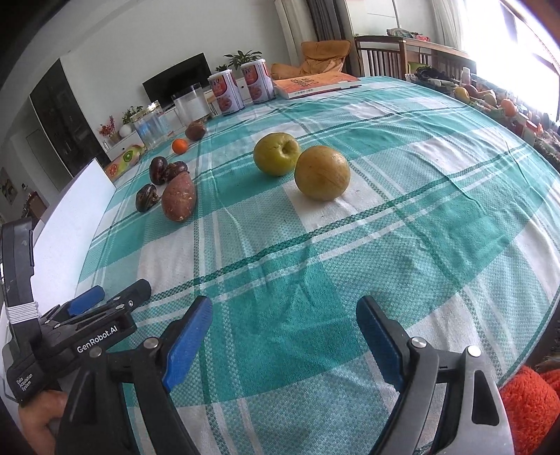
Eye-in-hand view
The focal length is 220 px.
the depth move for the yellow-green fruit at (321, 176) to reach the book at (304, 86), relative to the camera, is farther
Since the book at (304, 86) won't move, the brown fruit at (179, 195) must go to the right in the image to meet it.
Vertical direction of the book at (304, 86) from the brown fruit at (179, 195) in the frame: up
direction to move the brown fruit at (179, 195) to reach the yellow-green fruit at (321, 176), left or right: right
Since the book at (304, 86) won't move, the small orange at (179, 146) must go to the right in the image to meet it.
